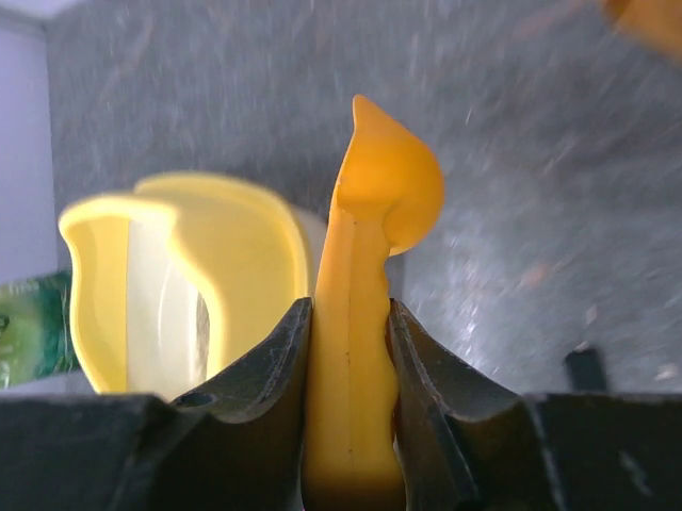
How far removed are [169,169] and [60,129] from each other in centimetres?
34.4

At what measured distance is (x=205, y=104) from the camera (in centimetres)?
53.3

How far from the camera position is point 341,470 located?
0.315 feet

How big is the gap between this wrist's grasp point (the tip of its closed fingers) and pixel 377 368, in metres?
0.04

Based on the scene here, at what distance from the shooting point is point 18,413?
1.35 inches

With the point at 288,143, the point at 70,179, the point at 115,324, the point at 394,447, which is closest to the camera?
the point at 394,447

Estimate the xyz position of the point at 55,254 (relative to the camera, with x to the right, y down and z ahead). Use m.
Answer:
(-0.553, -0.001, 0.905)

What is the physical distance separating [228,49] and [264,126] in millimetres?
105

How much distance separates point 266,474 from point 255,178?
446mm

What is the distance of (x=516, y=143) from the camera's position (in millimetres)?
316

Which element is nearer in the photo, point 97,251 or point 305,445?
point 305,445

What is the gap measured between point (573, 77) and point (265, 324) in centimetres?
26.3

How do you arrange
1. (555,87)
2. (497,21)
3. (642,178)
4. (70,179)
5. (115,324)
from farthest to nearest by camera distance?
(70,179)
(115,324)
(497,21)
(555,87)
(642,178)

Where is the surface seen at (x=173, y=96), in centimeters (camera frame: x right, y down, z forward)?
(-20.7, -19.7, 57.3)

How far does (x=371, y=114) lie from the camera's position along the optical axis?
0.20m

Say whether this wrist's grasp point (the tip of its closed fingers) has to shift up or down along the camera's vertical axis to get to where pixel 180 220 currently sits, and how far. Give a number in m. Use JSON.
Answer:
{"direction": "up", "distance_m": 0.042}

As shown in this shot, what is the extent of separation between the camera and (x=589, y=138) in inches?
11.28

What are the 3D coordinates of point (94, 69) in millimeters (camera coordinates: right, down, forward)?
(-369, -279, 697)

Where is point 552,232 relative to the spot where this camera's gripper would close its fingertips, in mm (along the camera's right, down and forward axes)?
(140, -33, 156)

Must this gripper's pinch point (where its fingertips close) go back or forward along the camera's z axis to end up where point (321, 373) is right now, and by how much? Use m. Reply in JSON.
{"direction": "back", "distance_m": 0.035}

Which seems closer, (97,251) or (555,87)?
(555,87)

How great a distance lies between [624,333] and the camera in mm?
282

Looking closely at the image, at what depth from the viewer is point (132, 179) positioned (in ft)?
2.13

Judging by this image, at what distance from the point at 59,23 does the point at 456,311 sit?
2.641ft

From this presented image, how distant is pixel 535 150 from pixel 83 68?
70.6 cm

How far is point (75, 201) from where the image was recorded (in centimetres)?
77.6
